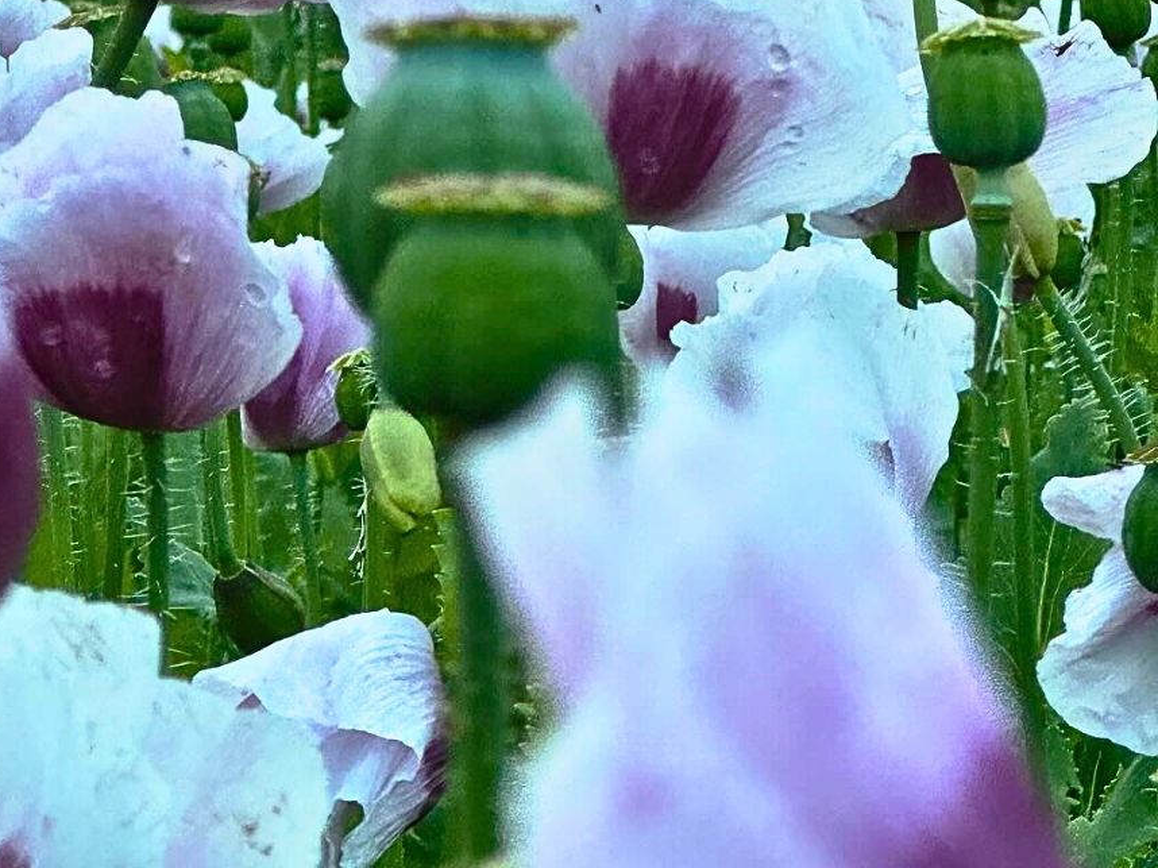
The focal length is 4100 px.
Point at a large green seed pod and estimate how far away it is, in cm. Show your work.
Location: (463, 134)
Edge pixels: (321, 189), (574, 96)
Apparent span = √((574 − 321)² + (189 − 96)²) = 270 px
True span ≈ 3.5 cm
Distance from the camera = focal length × true span / apparent span = 4100 × 3.5 / 270 = 53.1 cm
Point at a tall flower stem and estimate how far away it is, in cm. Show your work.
Location: (980, 380)
Edge pixels: (980, 606), (994, 172)
Apparent span = √((994 − 980)² + (606 − 172)²) = 434 px
True span ≈ 9.0 cm
Distance from the camera = focal length × true span / apparent span = 4100 × 9.0 / 434 = 85.0 cm
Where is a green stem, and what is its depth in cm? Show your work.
Location: (1023, 543)
Edge pixels: (1014, 312), (1037, 766)
Apparent span = √((1037 − 1014)² + (766 − 312)²) = 455 px
True span ≈ 10.4 cm
Distance from the camera = focal length × true span / apparent span = 4100 × 10.4 / 455 = 93.7 cm
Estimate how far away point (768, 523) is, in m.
0.44
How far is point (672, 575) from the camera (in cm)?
44.0
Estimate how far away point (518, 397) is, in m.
0.52
